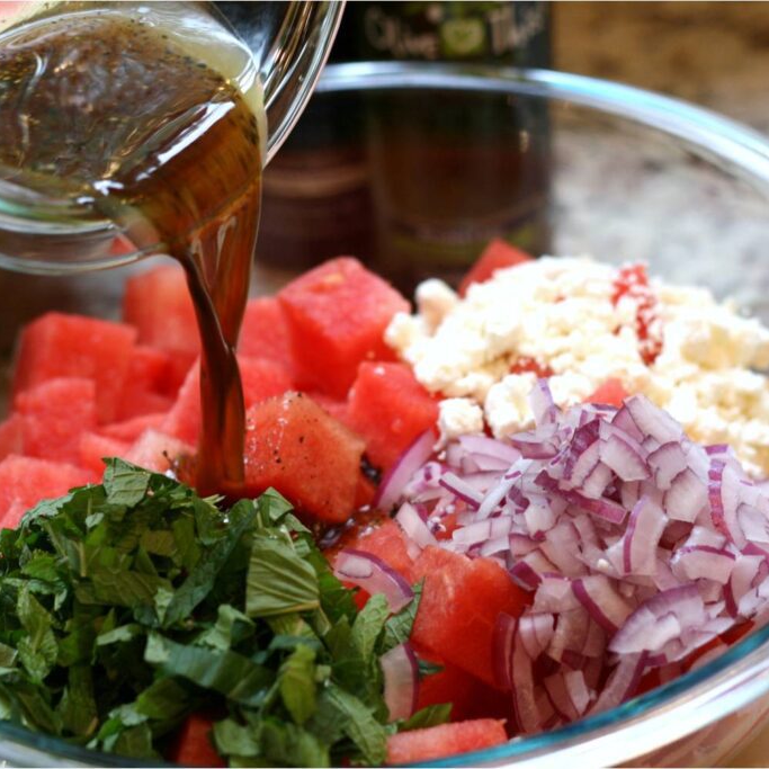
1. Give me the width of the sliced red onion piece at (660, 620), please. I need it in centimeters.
about 0.9 centimeters
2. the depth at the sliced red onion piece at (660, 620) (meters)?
about 0.394 meters
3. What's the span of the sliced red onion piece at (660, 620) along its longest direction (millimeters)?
about 21 millimeters
